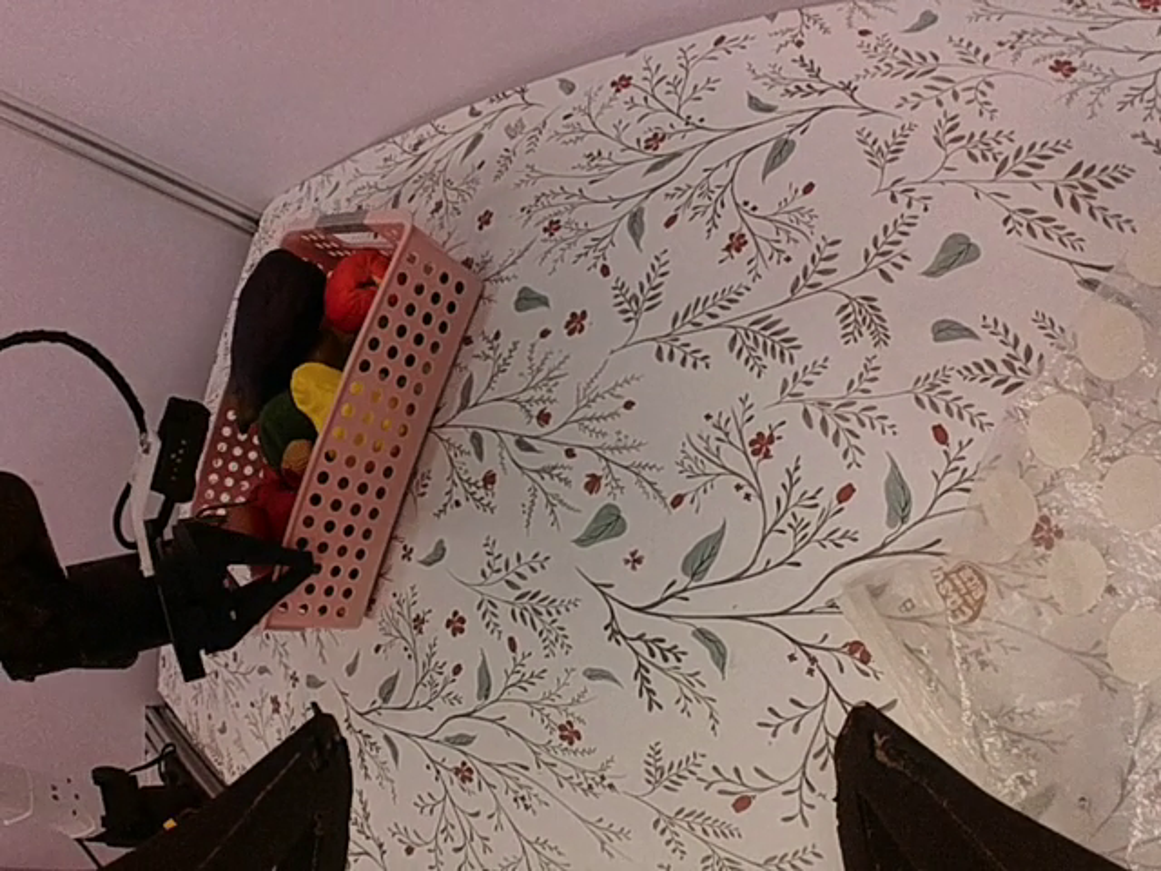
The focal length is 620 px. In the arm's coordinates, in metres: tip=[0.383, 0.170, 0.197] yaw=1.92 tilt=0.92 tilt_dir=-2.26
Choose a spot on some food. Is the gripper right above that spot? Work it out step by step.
Food: pixel (298, 391)
Going straight down, the gripper lands at: (835, 659)
Offset right in the picture ≈ -0.292 m
Offset up in the picture ≈ 0.168 m
Picture right, in the arm's axes = (cos(yaw), sin(yaw)) = (cos(1.92), sin(1.92)) = (-0.342, 0.940)
Picture up, in the arm's axes = (-sin(yaw), cos(yaw)) = (-0.940, -0.342)
Move = offset right · picture right + offset up · picture up = -0.292 · (-0.342, 0.940) + 0.168 · (-0.940, -0.342) = (-0.058, -0.332) m
Target = tip + move = (0.383, 0.170) + (-0.058, -0.332) = (0.325, -0.162) m
Distance to move = √((-0.058)² + (-0.332)²) = 0.337 m
Lined up (within 0.02 m)? 0.337 ≥ 0.02, so no
